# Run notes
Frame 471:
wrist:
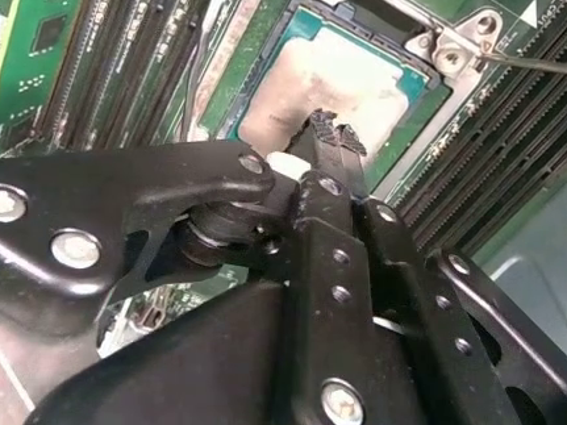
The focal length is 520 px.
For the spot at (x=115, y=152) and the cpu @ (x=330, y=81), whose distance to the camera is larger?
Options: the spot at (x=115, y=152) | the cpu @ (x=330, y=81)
the cpu @ (x=330, y=81)
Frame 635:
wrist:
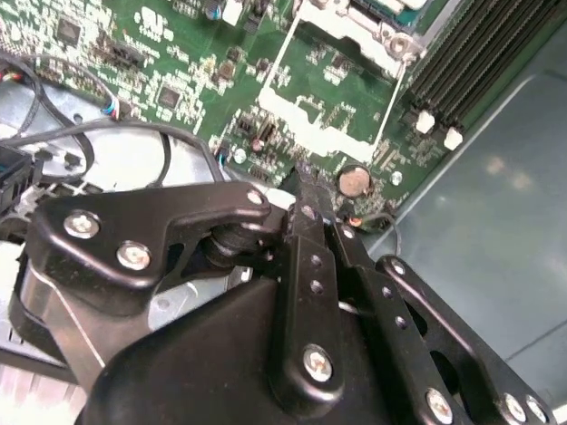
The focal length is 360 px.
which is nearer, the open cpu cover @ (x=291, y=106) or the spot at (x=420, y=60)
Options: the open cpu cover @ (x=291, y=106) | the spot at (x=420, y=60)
the open cpu cover @ (x=291, y=106)
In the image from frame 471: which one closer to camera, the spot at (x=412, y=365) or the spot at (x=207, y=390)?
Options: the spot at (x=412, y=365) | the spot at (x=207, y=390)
the spot at (x=207, y=390)
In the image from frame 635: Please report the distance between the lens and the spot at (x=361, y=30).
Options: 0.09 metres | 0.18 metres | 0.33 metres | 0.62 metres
0.18 metres
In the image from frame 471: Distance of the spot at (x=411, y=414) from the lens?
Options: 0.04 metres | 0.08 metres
0.08 metres
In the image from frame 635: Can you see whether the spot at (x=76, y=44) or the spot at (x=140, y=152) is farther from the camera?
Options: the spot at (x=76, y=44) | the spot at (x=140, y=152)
the spot at (x=140, y=152)
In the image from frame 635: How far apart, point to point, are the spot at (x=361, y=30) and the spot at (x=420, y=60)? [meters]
0.04 metres
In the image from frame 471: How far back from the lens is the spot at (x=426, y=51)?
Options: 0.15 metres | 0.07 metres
0.15 metres
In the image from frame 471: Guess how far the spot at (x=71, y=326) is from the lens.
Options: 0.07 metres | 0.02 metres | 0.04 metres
0.07 metres
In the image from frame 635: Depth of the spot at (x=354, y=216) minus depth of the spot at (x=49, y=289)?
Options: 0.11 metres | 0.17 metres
0.17 metres
